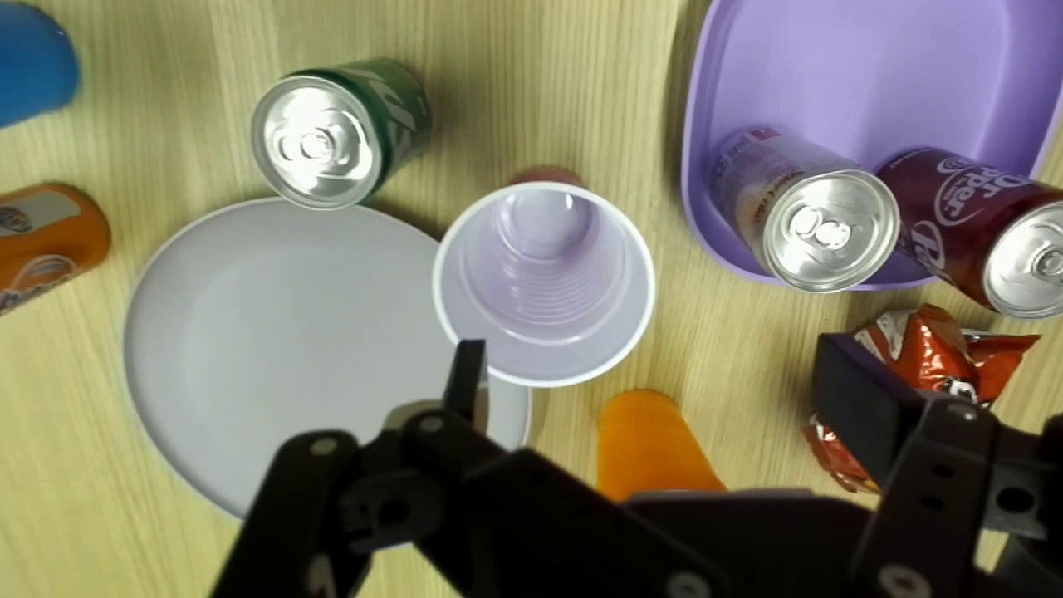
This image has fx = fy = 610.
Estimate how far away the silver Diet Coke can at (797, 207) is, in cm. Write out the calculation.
Physical span ≈ 5.7 cm
Opposite edges: (761, 264), (833, 153)
Span in pixels = √((833 - 761)² + (264 - 153)²) = 132 px
Depth = focal length · physical span / span in pixels = 610 · 5.7 / 132 = 26.3 cm
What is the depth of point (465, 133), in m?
0.348
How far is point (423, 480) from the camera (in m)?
0.108
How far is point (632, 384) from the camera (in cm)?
40.8
